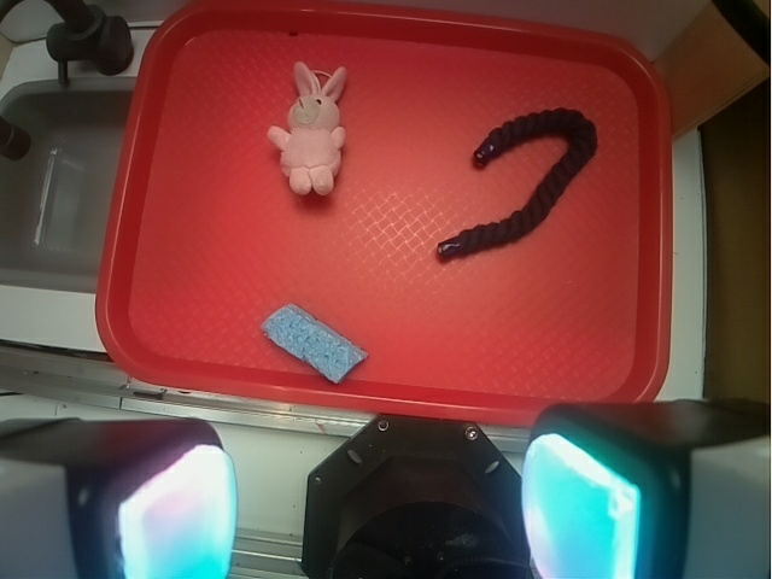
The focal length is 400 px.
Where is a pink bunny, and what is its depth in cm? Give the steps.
Position in the image: (311, 145)
Edge pixels: (269, 128), (344, 129)
Size in the image = √((344 - 269)² + (129 - 128)²) = 75 px
Actual size ≈ 5.2 cm
Depth = focal length · actual size / size in the image = 400 · 5.2 / 75 = 27.7 cm
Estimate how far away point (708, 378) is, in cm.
28.2
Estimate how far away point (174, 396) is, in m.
0.288
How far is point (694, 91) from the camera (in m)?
0.269
